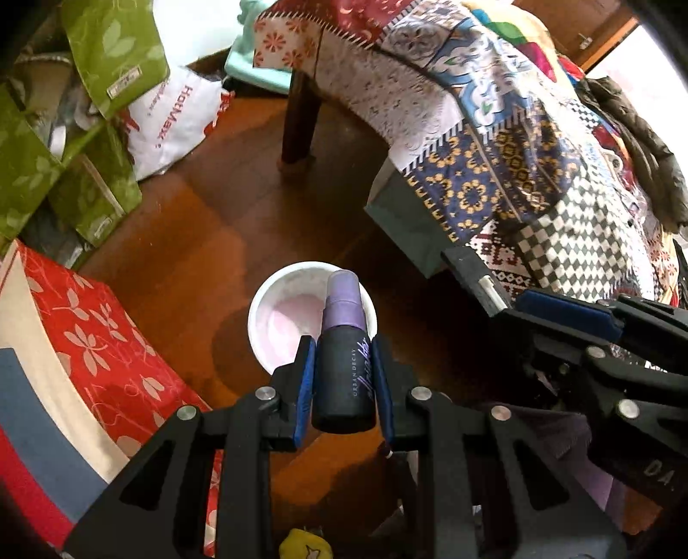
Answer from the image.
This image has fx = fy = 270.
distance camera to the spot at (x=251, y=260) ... 21.8 inches
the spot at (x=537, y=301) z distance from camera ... 3.9 inches
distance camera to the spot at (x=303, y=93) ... 15.6 inches
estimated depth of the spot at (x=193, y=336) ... 19.0 inches
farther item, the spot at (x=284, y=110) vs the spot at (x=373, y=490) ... The spot at (x=284, y=110)
